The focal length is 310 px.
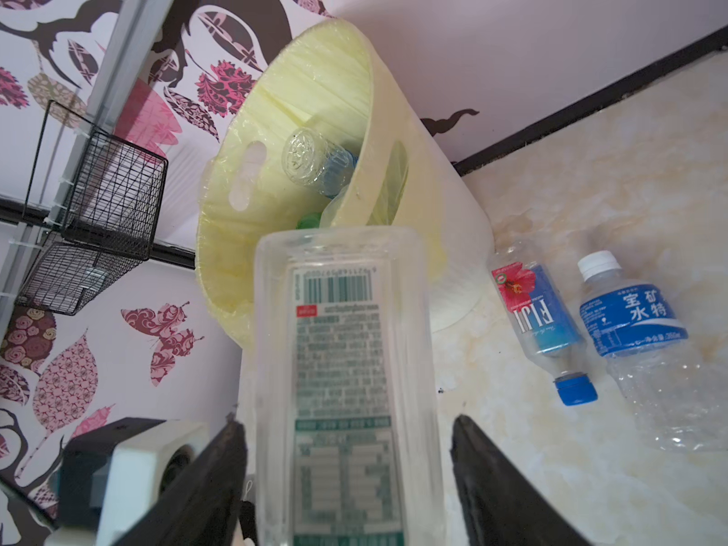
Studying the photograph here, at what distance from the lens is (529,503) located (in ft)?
0.213

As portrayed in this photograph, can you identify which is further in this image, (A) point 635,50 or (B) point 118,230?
(B) point 118,230

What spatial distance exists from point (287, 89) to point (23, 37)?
28.3 cm

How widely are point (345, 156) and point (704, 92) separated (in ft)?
1.236

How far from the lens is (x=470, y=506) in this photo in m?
0.088

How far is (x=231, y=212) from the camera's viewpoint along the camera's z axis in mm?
378

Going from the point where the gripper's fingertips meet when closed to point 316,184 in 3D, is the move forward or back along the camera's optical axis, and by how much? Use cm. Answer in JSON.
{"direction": "forward", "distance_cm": 26.5}

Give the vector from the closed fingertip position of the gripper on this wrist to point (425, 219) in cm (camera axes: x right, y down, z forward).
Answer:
(5.1, -8.4, 13.1)

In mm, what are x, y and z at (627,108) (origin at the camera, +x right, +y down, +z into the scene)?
(305, -180, 366)

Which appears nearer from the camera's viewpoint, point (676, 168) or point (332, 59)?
point (332, 59)

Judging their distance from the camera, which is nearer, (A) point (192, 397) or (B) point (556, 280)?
(B) point (556, 280)

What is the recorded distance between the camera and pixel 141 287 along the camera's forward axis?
0.686 metres

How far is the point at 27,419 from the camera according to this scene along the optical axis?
0.510m

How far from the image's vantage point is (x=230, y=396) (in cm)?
79.2

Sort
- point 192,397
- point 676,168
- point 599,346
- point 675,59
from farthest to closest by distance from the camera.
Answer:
point 192,397 → point 675,59 → point 676,168 → point 599,346

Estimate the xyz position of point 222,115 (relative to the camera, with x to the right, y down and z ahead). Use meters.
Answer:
(-0.202, -0.211, 0.418)

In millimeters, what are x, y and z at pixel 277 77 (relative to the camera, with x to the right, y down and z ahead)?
(-98, -207, 330)

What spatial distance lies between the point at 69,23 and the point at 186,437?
42.2cm

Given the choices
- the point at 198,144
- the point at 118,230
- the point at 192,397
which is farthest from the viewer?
the point at 192,397

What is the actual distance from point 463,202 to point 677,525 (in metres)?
0.316

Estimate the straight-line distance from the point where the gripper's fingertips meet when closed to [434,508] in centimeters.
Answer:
3.4

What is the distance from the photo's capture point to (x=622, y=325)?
0.281 metres

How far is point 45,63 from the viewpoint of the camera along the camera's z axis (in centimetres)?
32.4

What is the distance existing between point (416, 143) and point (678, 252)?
288mm

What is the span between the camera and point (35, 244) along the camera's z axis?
537 mm

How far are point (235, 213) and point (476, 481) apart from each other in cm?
37.6

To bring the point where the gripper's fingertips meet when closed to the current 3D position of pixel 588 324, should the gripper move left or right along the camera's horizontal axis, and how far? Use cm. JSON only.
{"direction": "right", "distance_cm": 22.0}
